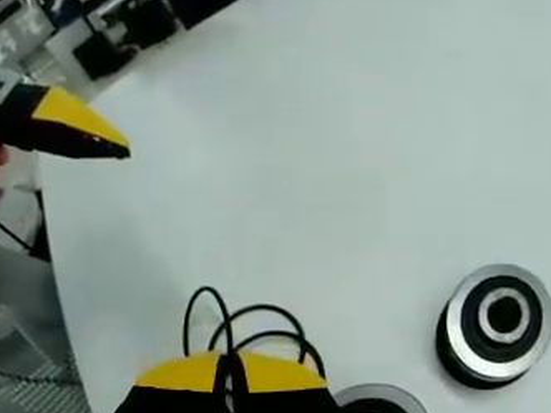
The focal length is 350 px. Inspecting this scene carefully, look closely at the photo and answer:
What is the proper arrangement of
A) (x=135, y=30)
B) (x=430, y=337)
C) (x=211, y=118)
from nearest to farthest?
1. (x=430, y=337)
2. (x=211, y=118)
3. (x=135, y=30)

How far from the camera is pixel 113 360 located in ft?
0.509

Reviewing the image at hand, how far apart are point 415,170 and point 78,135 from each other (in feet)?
0.524

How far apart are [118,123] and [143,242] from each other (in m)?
0.198

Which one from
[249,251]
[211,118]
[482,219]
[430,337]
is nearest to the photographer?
[430,337]

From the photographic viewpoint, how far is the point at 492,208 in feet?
0.465

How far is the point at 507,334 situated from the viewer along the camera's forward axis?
9.0cm

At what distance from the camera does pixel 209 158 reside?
0.785ft

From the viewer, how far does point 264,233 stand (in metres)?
0.180

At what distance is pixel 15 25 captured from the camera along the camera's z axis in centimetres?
343.2

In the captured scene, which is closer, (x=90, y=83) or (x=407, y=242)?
(x=407, y=242)

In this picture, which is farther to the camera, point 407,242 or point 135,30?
point 135,30

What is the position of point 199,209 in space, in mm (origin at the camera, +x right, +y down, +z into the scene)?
(-45, 2, 209)

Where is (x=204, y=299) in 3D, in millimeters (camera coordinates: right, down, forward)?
(-33, 46, 165)

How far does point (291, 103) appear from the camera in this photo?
24.9 cm

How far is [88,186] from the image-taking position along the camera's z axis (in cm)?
27.8

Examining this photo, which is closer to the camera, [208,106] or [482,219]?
[482,219]

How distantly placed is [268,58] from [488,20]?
0.711 feet

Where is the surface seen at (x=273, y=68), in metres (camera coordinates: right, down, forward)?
(0.000, -0.123, 0.297)

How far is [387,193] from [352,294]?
56mm

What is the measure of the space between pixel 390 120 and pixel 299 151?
60mm

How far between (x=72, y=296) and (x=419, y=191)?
0.702 ft

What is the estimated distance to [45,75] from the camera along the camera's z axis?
3.516m
